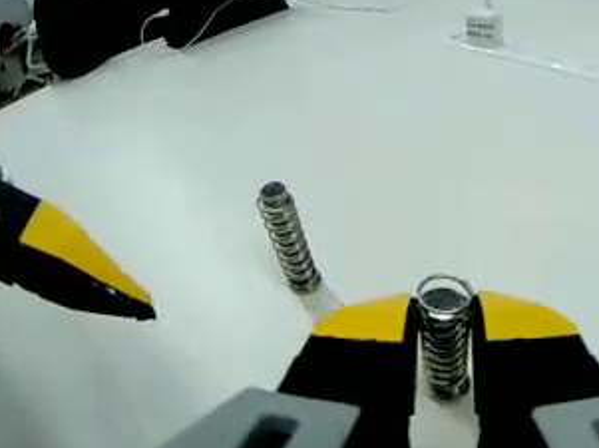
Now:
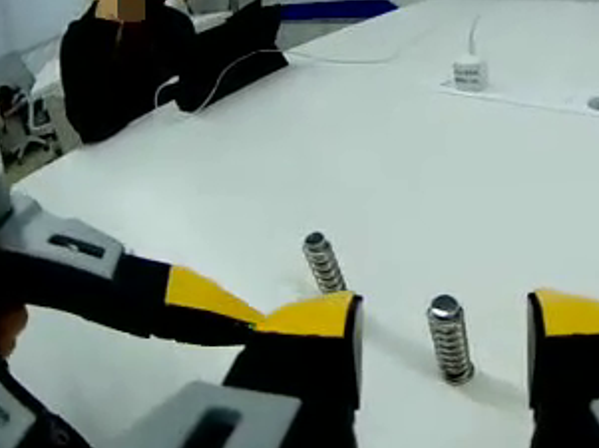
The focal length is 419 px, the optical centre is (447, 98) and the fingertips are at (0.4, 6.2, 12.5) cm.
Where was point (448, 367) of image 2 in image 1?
[436, 378]
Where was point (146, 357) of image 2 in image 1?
[66, 319]
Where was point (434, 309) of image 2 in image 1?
[429, 308]
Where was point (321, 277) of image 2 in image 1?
[279, 242]
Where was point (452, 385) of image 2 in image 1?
[442, 402]
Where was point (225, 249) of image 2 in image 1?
[182, 193]
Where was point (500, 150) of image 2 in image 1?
[514, 111]
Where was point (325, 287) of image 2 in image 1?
[284, 255]
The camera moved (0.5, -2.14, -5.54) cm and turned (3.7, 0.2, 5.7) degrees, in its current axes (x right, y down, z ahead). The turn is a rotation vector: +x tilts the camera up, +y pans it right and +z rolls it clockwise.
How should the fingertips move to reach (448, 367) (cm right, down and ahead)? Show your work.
Same point in image 1: (436, 378)
Lens distortion: large, but it has little effect on this depth
Without the rotation = (436, 378) rotated by (-3.7, -0.2, -5.7) degrees = (465, 419)
Shift in y = 419 - 367 = 52 px
Pixels from centre = 419 - 98 = 321 px
Depth = (focal length * move down - pixels from centre * move ahead) / shift = (419 * (-2.14) - 321 * (-5.54)) / 52 = (-896.66 - (-1778.34)) / 52 = 881.68 / 52 = 17.0 cm
Right of the camera ~ 0.1 cm
Down from the camera ~ 12.8 cm
From the fingertips = (right, down, depth) - fingertips = (0.1, 12.8, 17.0) - (0.4, 6.2, 12.5) = (-0.3, 6.6, 4.5) cm
Is that point where the fingertips would close? no
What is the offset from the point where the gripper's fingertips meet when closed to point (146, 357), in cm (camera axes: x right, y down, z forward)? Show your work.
Same point in image 1: (66, 319)
Lens distortion: too large to triangulate
Depth by eye ~ 17.4 cm
Right of the camera ~ -19.0 cm
Down from the camera ~ 16.4 cm
From the fingertips = (right, down, depth) - fingertips = (-19.0, 16.4, 17.4) - (0.4, 6.2, 12.5) = (-19.4, 10.2, 4.9) cm
Is that point where the fingertips would close? no
